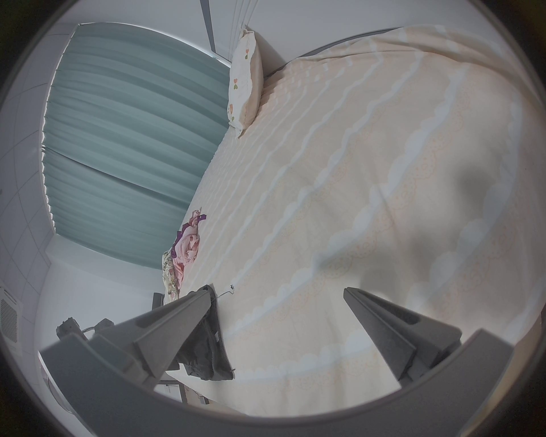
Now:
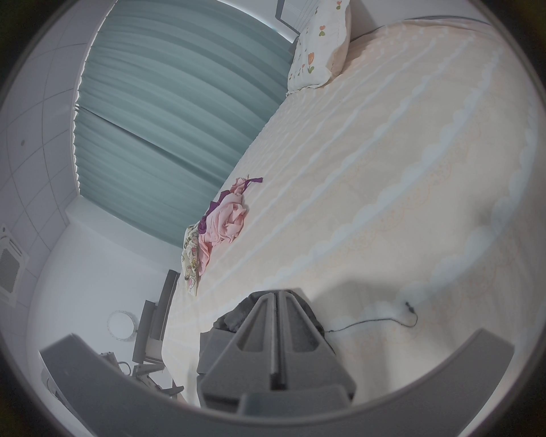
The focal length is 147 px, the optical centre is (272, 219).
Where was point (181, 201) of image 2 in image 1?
[154, 226]
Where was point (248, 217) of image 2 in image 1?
[199, 244]
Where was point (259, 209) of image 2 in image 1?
[204, 239]
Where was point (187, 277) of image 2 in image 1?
[169, 292]
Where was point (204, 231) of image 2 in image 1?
[175, 256]
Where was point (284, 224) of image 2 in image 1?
[210, 251]
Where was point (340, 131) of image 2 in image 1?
[232, 193]
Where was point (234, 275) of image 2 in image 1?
[195, 282]
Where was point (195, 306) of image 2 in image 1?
hidden
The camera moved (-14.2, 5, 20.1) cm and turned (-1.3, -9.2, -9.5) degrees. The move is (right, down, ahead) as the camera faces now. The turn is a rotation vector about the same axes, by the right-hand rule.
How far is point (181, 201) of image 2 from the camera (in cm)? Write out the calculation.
In image 1: (154, 226)
Lens distortion: too large to triangulate
Depth by eye ≈ 179.0 cm
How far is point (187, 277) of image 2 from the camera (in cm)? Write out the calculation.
In image 1: (169, 292)
Lens distortion: too large to triangulate
Depth by eye ≈ 50.3 cm
